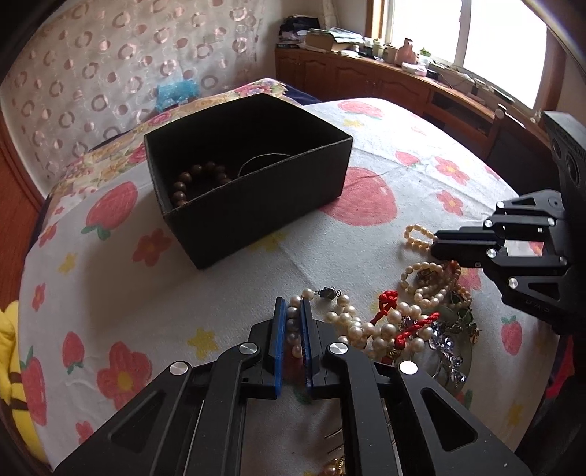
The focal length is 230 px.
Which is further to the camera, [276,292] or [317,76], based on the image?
[317,76]

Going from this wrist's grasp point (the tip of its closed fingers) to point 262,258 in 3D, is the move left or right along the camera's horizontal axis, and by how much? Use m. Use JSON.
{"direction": "left", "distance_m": 0.020}

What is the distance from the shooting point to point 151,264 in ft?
0.476

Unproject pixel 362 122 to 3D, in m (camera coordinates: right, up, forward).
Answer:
(0.100, 0.181, 0.274)

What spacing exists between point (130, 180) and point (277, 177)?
203mm

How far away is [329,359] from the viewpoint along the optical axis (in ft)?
0.245

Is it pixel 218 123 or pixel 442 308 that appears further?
pixel 218 123

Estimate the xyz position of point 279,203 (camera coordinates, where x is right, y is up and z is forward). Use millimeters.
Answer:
(-8, 29, 142)

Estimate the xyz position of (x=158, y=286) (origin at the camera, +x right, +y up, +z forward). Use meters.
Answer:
(-0.094, -0.026, 0.136)

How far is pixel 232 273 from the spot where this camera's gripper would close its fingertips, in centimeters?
4.5

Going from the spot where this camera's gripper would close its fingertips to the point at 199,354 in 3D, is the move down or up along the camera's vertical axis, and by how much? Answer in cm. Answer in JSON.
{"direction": "down", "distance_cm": 2.6}

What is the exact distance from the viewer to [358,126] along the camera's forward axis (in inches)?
10.44

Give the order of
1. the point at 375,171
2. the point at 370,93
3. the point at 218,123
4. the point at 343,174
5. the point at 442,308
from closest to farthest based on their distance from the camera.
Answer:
the point at 442,308
the point at 343,174
the point at 218,123
the point at 375,171
the point at 370,93

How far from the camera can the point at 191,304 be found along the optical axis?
5.13 inches

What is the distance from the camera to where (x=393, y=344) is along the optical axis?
3.76 inches

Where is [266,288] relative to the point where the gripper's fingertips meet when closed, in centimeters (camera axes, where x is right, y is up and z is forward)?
(-1.6, 1.0, 0.7)

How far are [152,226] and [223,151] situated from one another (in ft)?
0.337

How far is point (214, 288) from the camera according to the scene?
137 mm

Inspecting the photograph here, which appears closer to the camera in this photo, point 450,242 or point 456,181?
point 450,242

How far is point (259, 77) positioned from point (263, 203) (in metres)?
2.223

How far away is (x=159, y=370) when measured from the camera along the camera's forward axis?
0.104 meters

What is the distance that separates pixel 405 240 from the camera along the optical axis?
15.9 centimetres

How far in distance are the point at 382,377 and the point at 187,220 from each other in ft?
0.368

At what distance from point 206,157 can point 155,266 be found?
0.387 feet

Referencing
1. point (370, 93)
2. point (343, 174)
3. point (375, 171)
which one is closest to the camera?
point (343, 174)

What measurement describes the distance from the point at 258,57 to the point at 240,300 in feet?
7.365

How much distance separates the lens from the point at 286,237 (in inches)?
6.26
